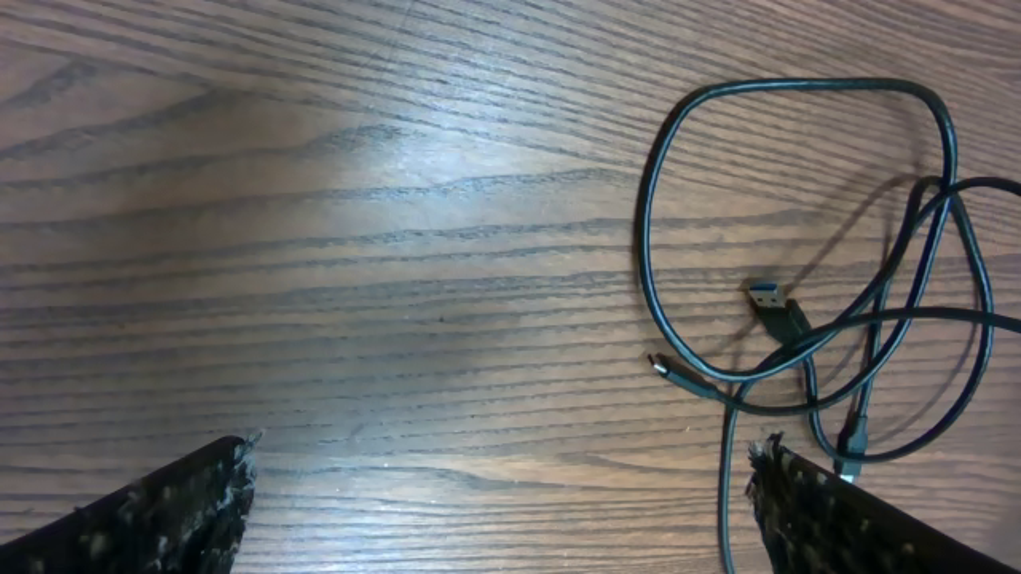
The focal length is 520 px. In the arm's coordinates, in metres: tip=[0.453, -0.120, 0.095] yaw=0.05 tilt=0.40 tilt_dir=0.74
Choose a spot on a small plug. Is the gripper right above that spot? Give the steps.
Small plug: pixel (852, 440)
Where the gripper would land: (423, 326)
Offset right in the image ~ 0.218 m
Offset up in the image ~ -0.078 m
Image right, in the arm's axes = (cos(yaw), sin(yaw)) = (cos(0.05), sin(0.05)) = (0.999, 0.050)
Image up, in the arm's axes = (-sin(yaw), cos(yaw)) = (-0.050, 0.999)
Move = offset right * image right + offset up * image up = 0.218 * (0.999, 0.050) + (-0.078) * (-0.050, 0.999) = (0.222, -0.067) m
New position = tip + move = (0.453, -0.120) + (0.222, -0.067) = (0.675, -0.187) m
Length of the move = sqrt(0.222**2 + (-0.067)**2) = 0.232 m
Lined up (within 0.02 m)? 0.232 >= 0.02, so no
